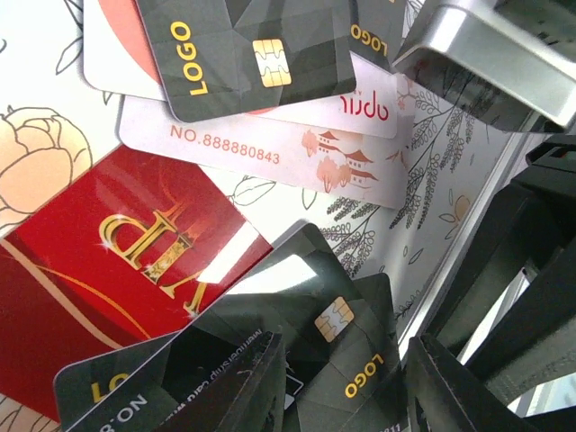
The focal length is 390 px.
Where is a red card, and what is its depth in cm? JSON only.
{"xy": [82, 287], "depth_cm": 7.5}
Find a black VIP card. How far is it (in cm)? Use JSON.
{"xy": [252, 54], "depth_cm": 9.3}
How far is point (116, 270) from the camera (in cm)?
7.8
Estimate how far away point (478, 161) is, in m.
0.162
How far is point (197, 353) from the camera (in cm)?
8.8
